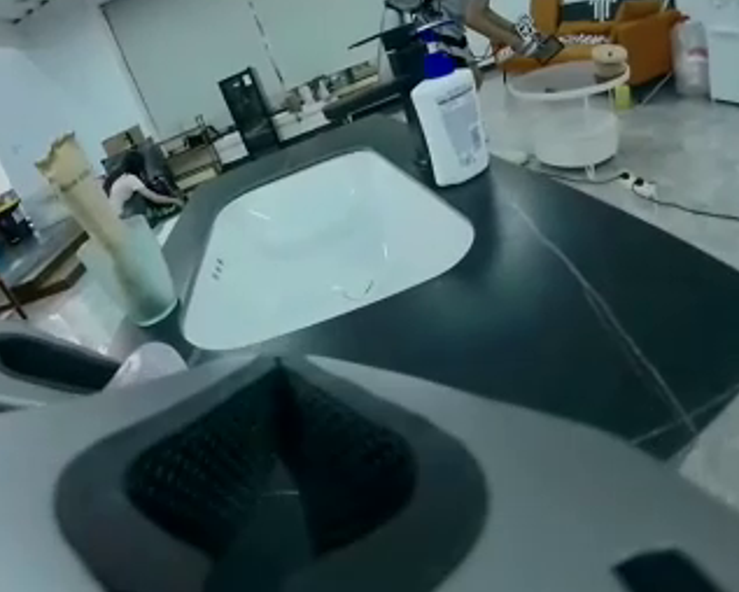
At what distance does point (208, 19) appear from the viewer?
2682mm

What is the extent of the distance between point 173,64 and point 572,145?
12.597ft

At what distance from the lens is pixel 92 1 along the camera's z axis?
2087 millimetres

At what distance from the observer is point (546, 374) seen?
188 millimetres

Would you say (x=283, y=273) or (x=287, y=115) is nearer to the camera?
(x=283, y=273)

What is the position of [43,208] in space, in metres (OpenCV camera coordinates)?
(-4.096, -0.844, 3.176)

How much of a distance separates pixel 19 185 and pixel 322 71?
4172mm

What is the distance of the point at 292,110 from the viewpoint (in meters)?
3.329

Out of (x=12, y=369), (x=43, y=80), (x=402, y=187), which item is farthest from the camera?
(x=43, y=80)

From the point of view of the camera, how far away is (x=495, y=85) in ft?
10.333

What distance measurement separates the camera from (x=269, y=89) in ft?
10.862

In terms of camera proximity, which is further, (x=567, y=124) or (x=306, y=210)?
(x=567, y=124)

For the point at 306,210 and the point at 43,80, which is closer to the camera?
the point at 306,210

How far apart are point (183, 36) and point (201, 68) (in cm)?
43.8

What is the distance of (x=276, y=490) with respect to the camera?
178mm

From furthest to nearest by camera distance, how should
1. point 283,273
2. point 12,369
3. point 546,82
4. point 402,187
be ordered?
point 546,82, point 283,273, point 402,187, point 12,369

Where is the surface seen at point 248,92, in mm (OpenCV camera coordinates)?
(-1098, -1891, 2769)

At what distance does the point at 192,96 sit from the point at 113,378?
411.0 cm

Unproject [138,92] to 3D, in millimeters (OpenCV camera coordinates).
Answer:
(-2575, -2205, 2917)

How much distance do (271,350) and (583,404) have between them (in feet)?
0.621

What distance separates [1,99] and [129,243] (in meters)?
4.979

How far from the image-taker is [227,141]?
327.6cm

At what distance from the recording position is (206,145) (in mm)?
3240
